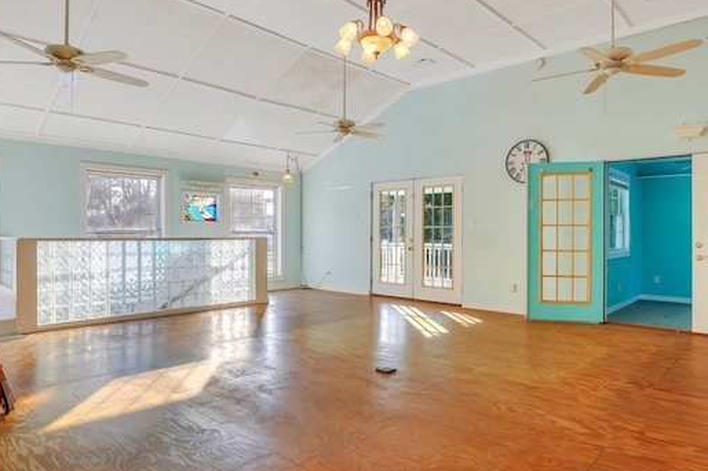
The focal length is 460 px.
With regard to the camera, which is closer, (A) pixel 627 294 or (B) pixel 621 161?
(B) pixel 621 161

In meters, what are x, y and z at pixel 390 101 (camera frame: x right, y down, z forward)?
(0.68, -2.52, 8.66)

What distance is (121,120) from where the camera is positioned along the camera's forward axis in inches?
279

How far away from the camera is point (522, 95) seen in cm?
692

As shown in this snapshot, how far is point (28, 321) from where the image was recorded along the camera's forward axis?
5.49 metres

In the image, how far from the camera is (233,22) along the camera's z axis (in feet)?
18.8

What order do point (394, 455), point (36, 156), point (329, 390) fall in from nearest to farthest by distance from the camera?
point (394, 455)
point (329, 390)
point (36, 156)

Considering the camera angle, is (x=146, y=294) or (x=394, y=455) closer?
(x=394, y=455)

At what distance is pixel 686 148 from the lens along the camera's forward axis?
5.62 m

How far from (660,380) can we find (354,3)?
485cm

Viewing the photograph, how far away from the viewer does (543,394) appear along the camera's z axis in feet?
11.4

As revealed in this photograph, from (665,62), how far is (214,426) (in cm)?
649

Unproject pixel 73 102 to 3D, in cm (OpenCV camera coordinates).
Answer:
(-391, -185, 644)

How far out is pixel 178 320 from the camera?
6415 mm

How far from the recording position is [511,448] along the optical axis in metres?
2.60

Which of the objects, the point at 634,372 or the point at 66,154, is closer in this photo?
the point at 634,372

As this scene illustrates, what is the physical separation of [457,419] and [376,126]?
154 inches

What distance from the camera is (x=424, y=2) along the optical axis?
5258 millimetres

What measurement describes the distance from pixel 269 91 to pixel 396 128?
252 cm

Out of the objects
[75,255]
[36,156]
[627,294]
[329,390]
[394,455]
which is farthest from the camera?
[627,294]

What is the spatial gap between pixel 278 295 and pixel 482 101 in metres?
5.19

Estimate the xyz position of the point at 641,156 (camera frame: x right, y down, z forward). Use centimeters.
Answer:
(370, -102, 593)

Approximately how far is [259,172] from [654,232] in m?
8.01
